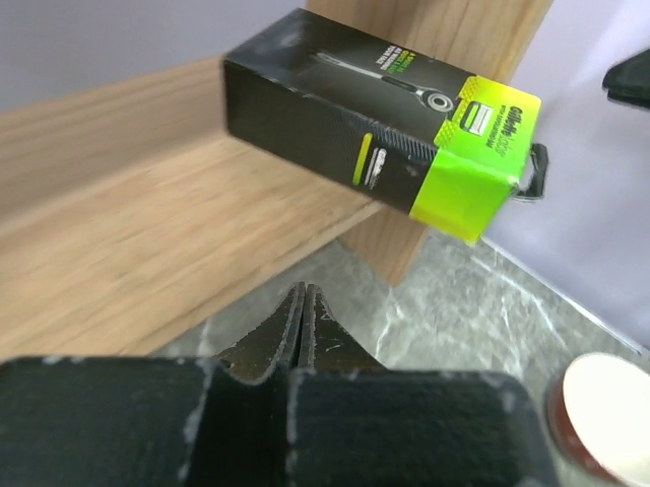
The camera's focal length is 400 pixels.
How long is the pack? -> 20.1 centimeters
I want to know how far the bowl @ (609, 406) is from the pack @ (376, 122). -> 35.0 centimeters
